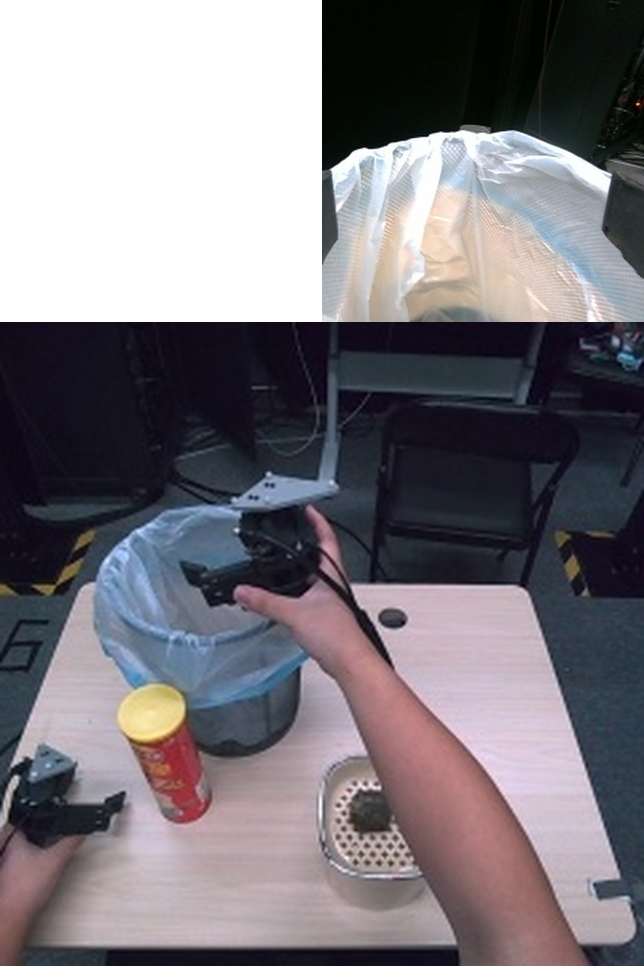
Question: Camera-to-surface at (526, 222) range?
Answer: Roughly 294 mm.

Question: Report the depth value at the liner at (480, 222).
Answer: Roughly 303 mm.

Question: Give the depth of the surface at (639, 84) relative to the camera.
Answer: Roughly 1902 mm.

